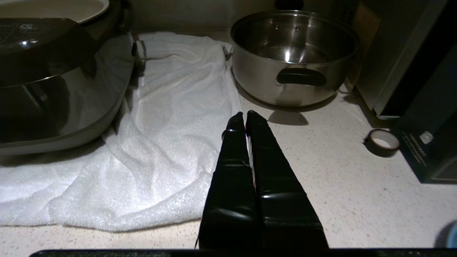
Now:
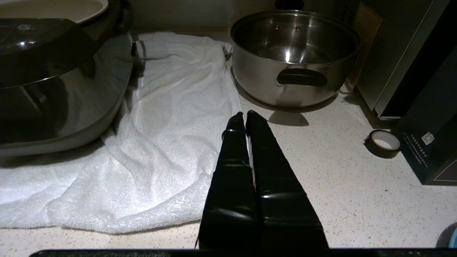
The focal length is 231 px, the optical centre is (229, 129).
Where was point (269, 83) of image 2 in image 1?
[268, 83]
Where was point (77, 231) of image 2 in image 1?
[78, 229]
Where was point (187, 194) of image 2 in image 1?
[188, 192]
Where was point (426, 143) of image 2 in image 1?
[425, 142]
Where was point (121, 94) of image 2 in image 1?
[122, 93]
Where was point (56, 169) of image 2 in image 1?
[58, 167]
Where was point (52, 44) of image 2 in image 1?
[54, 43]
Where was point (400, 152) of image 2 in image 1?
[398, 151]
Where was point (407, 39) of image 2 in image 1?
[405, 39]
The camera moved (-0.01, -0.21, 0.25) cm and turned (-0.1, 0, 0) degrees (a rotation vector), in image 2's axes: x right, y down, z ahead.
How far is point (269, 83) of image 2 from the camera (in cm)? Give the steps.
Match in image 1: (268, 83)
Lens distortion: small
Corrected for the turn = (268, 83) rotated by (0.1, 0, 0) degrees = (268, 83)
Disparity in x = 268 - 269 = -1 px, too small to triangulate
Depth ≈ 43.0 cm
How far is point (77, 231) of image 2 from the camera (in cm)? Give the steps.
Match in image 1: (78, 229)
Lens distortion: small
Corrected for the turn = (78, 229) rotated by (0.1, 0, 0) degrees = (78, 229)
Disparity in y = 229 - 231 = -2 px, too small to triangulate
Depth ≈ 30.9 cm
